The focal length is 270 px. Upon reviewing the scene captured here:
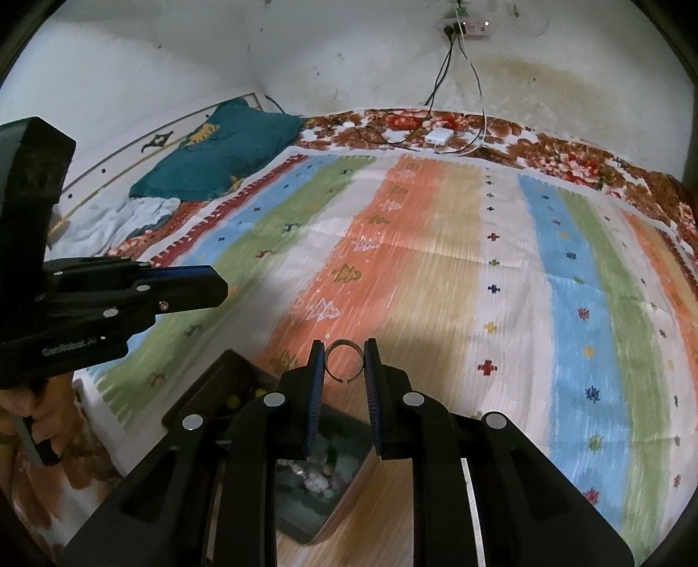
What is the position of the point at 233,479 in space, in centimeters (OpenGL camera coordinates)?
(-2.5, -4.3, -4.4)

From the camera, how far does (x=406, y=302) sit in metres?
0.306

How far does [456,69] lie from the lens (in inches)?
26.24

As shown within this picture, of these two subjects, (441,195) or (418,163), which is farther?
(418,163)

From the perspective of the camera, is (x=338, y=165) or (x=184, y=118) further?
(x=184, y=118)

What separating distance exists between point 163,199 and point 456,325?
0.803 m

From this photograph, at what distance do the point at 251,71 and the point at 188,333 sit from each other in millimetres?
1300

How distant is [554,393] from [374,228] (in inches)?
13.57

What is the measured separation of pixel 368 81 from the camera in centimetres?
84.3

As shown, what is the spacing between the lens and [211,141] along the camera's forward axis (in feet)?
2.392

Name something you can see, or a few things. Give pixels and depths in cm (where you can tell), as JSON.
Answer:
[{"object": "thin silver ring", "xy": [345, 362]}, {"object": "teal pillow", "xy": [218, 153], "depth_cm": 66.2}]

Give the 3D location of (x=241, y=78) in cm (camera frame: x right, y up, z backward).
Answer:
(-49.8, 96.5, -89.9)

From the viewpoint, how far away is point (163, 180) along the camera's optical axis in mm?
628

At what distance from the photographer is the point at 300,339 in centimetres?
28.3

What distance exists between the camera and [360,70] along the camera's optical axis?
0.816m

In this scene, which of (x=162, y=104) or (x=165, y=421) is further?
(x=162, y=104)

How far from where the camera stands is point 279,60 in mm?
876

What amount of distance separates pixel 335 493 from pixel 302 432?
0.146m
